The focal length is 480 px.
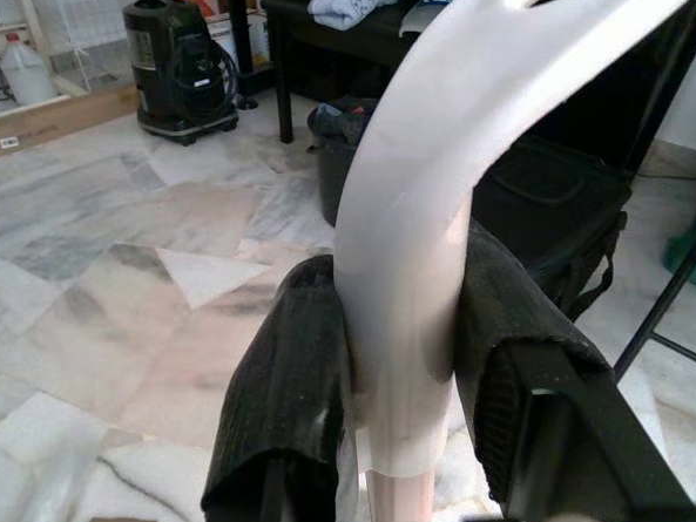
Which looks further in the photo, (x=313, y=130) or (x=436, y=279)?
(x=313, y=130)

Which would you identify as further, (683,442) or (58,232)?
(58,232)

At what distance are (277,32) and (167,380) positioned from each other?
1.009 m

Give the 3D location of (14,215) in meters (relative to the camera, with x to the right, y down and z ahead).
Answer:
(-0.898, -0.123, 1.247)

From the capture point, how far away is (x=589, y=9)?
75 mm

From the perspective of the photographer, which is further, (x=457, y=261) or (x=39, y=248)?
(x=39, y=248)

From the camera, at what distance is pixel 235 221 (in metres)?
1.245

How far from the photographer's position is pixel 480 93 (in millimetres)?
76

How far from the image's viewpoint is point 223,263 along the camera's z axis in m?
1.119

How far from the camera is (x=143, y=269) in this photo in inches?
43.28

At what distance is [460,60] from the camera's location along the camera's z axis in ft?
0.252

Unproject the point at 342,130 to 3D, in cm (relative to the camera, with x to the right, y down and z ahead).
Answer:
(-1.3, -30.3, 108.5)

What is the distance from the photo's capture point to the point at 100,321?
0.979 meters

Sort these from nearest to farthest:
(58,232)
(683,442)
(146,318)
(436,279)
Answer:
(436,279), (683,442), (146,318), (58,232)

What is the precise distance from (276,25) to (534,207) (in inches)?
35.46

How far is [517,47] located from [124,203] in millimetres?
1384

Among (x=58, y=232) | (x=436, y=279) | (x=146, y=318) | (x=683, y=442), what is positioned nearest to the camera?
(x=436, y=279)

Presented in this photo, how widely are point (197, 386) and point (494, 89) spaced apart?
0.894 meters

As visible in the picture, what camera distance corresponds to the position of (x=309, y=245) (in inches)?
46.25

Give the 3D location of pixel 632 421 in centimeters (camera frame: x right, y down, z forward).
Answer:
(4.6, 2.6, 7.6)

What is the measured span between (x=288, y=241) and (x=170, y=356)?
0.410 m

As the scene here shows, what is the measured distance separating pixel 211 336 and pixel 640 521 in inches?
37.63

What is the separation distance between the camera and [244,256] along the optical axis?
1.139 m
